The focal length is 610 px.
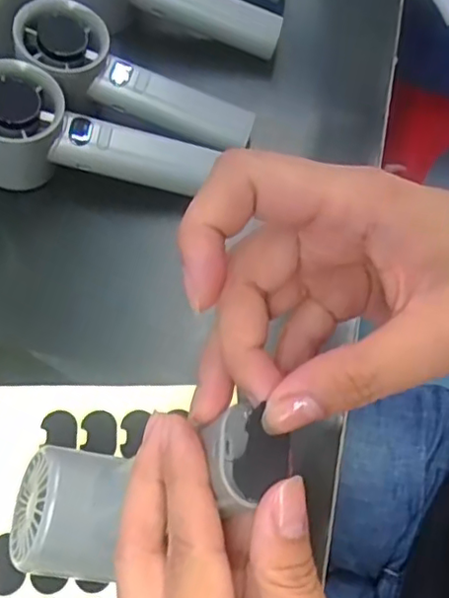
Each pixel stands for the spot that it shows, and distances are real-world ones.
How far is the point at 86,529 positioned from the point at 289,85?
0.35m

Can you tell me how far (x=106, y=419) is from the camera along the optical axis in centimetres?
33.7

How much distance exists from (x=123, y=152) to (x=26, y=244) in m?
0.08

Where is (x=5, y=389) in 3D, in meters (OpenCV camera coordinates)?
(-0.124, 0.051, 0.341)

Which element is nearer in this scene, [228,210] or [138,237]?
[228,210]

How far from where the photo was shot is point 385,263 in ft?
0.58

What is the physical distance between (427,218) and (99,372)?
228 mm

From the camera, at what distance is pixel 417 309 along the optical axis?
0.581 ft

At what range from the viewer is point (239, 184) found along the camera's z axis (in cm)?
17.0

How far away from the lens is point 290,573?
170mm

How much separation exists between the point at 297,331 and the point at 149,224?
8.24 inches

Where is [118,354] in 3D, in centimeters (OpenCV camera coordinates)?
(-6.2, 3.3, 35.7)

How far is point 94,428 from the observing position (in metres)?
0.34

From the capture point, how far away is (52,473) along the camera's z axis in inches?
10.34

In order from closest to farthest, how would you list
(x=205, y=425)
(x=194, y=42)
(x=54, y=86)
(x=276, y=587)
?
(x=276, y=587)
(x=205, y=425)
(x=54, y=86)
(x=194, y=42)

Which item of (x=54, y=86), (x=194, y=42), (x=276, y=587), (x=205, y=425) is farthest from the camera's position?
(x=194, y=42)

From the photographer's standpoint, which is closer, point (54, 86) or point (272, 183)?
point (272, 183)

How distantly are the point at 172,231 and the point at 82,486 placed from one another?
18.8 centimetres

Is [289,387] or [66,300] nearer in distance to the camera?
[289,387]

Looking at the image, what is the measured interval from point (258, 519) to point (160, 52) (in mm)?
384

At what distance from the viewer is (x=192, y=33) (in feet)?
1.47

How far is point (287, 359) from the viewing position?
0.21m

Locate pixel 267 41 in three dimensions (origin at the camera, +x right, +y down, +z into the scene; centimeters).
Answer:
(3.1, -18.5, 45.5)
